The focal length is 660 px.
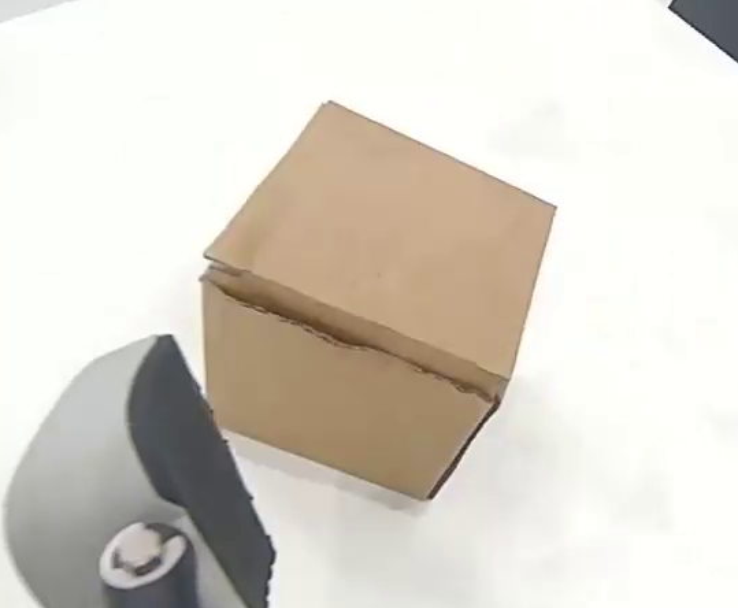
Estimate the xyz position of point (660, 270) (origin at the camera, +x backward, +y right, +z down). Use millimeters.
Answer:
(-327, 152, -19)

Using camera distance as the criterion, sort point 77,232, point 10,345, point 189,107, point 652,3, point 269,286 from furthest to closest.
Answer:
point 652,3 → point 189,107 → point 77,232 → point 10,345 → point 269,286

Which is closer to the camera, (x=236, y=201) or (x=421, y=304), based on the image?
(x=421, y=304)

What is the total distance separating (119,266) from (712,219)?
0.306 metres

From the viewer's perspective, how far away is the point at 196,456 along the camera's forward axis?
3.85 inches

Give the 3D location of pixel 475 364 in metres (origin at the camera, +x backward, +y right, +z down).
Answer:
(-0.166, 0.027, 0.015)

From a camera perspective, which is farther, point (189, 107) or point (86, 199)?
point (189, 107)

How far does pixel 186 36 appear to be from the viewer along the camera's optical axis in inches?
13.87

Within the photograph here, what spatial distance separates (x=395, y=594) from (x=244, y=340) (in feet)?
0.322

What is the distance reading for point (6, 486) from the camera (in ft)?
0.711

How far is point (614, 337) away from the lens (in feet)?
0.969

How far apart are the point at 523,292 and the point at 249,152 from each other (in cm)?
17.4

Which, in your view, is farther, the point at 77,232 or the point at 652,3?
the point at 652,3

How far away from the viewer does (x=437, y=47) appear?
39.3cm

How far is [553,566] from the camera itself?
0.739 ft

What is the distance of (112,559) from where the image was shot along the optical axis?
8.0 centimetres

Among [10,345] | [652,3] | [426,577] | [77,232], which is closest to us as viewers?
[426,577]

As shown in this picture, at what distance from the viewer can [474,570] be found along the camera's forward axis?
0.220 meters

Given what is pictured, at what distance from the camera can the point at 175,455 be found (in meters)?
0.093

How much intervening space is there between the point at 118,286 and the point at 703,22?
105.4 centimetres

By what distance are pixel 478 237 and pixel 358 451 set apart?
0.263 feet

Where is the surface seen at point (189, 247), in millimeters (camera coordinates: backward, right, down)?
(-281, -69, -22)

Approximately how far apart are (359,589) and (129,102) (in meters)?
0.232
